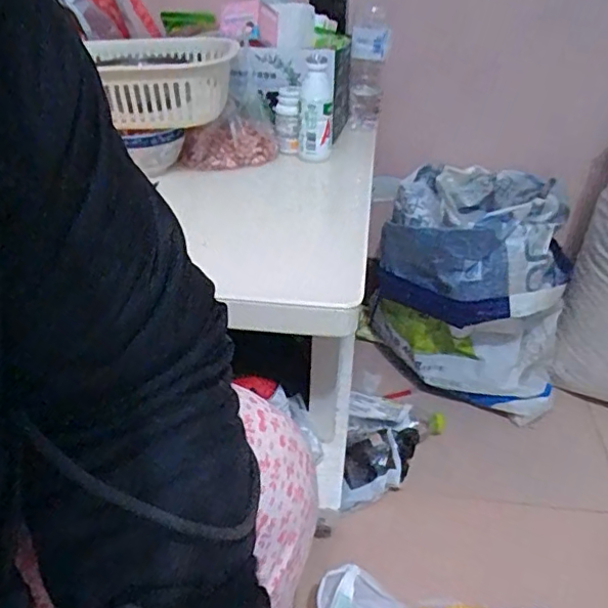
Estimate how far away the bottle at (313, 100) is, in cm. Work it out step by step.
Opposite edges: (317, 52), (314, 161)
True size ≈ 16.8 cm
Size in the image = √((317 − 314)² + (161 − 52)²) = 109 px
Focal length ≈ 580 px
Distance = focal length × true size / size in the image = 580 × 16.8 / 109 = 89.4 cm
